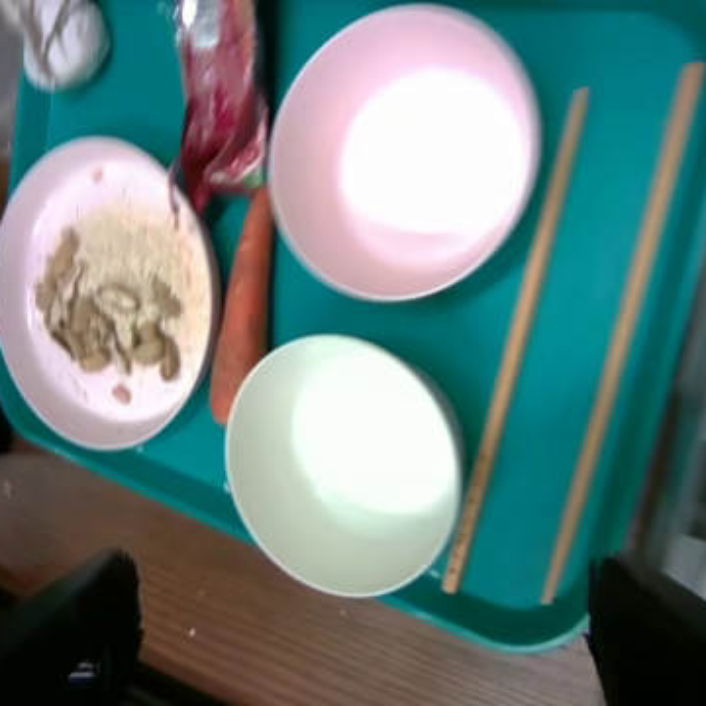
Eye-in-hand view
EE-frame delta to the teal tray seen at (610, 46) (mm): right 102, up 77, forward 222
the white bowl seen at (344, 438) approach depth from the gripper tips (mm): 208
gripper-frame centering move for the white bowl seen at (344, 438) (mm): left 11, down 107
